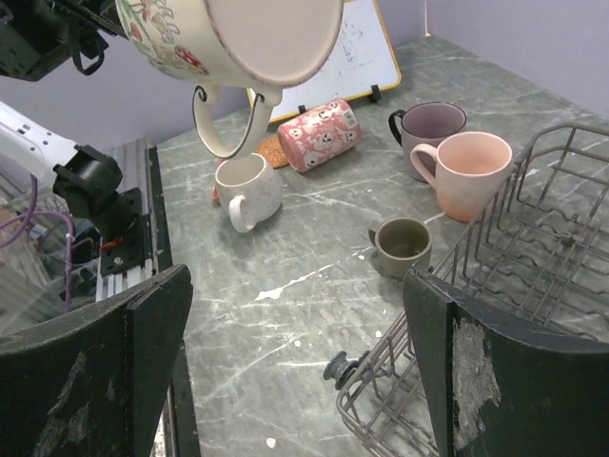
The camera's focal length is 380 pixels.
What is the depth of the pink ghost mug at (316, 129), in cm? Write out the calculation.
Real span ≈ 8.1 cm
Endpoints: (308, 112), (331, 157)
Apparent span = sqrt((331 - 308)^2 + (157 - 112)^2) = 51 px
Distance = focal length * real span / apparent span = 380 * 8.1 / 51 = 60.4 cm
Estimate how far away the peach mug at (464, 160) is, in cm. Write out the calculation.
Real span ≈ 9.7 cm
Endpoints: (450, 137), (489, 199)
Apparent span = sqrt((489 - 450)^2 + (199 - 137)^2) = 73 px
Distance = focal length * real span / apparent span = 380 * 9.7 / 73 = 50.5 cm
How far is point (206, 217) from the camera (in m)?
0.627
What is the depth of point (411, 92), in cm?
74.3
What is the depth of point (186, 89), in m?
0.812
